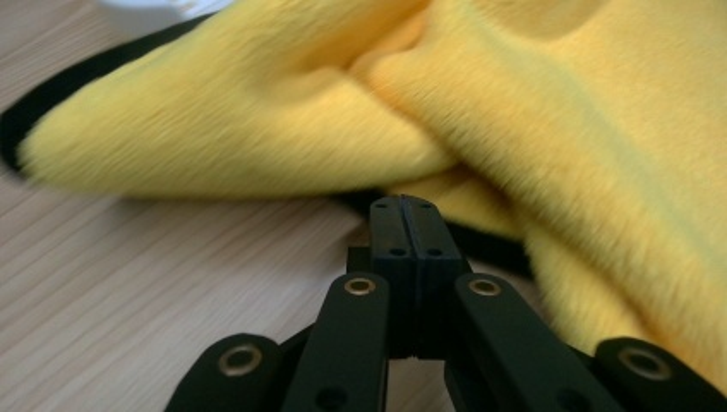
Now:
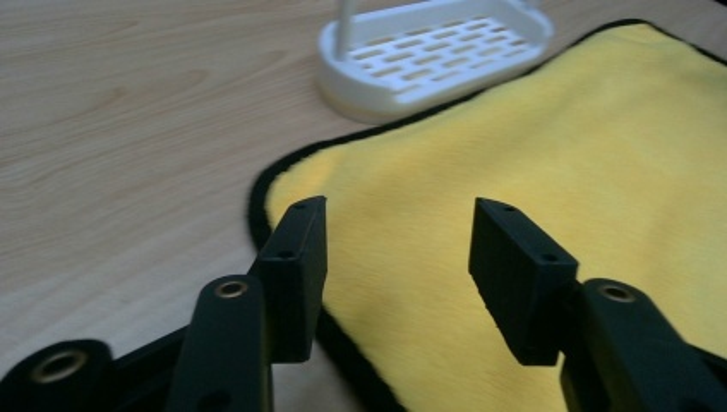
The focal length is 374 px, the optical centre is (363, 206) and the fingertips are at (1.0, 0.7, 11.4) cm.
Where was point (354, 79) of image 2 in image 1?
[134, 8]
